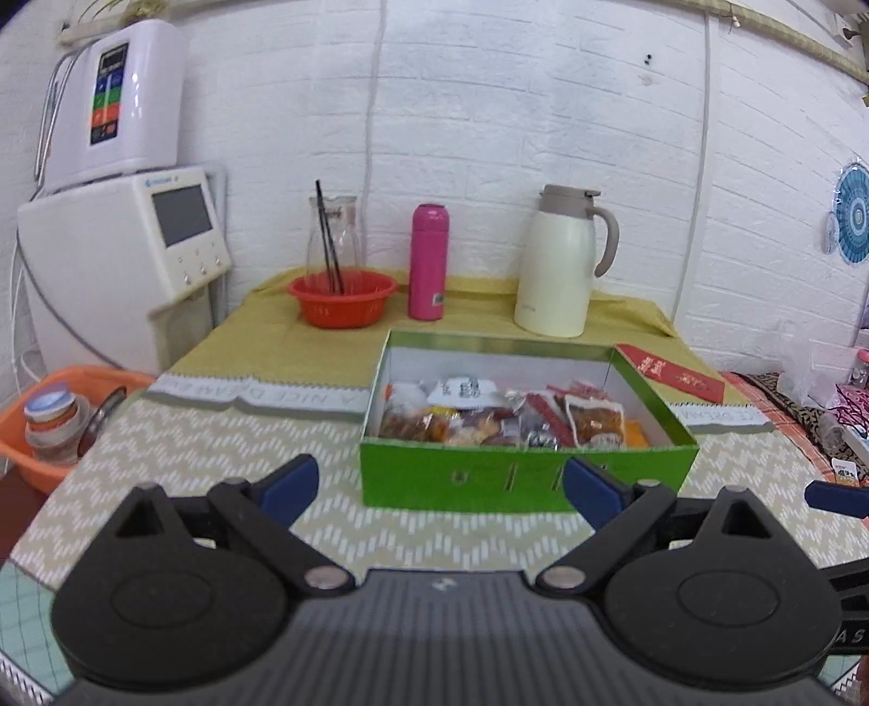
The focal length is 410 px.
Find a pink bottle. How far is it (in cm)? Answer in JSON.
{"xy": [428, 262], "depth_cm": 65.8}
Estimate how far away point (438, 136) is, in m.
0.644
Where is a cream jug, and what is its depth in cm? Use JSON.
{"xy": [565, 260], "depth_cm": 62.9}
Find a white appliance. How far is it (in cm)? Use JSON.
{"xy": [125, 250], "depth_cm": 46.9}
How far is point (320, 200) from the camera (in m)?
0.547
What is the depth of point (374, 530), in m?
0.282
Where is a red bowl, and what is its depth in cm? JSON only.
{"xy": [341, 299], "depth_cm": 57.7}
